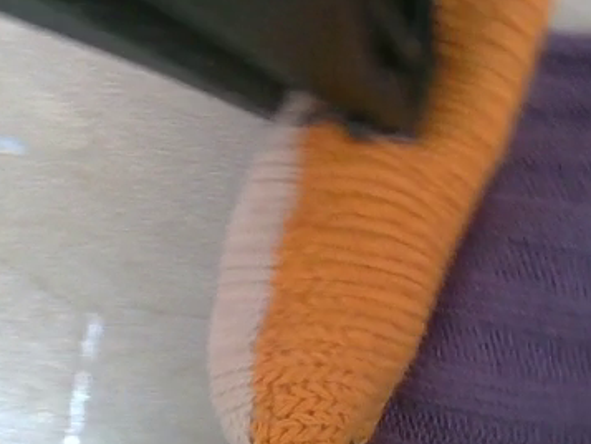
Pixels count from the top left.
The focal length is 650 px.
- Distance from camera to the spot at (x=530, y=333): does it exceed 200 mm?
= no
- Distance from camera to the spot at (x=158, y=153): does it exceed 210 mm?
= no
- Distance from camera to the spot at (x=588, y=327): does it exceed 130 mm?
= no
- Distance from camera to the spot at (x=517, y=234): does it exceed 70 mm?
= yes
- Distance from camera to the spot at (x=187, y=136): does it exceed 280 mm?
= no
